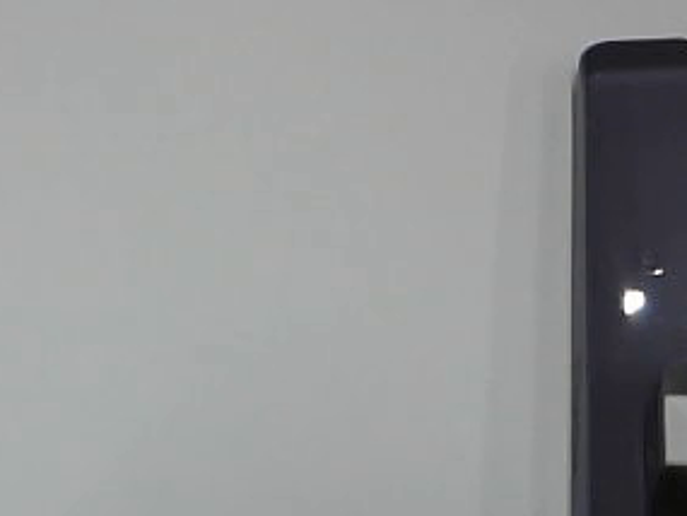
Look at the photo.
the point at (153, 505) depth from viewpoint: 38 centimetres
which farther the point at (466, 34) or the point at (138, 256): the point at (466, 34)
distance camera to the point at (461, 90): 51 centimetres
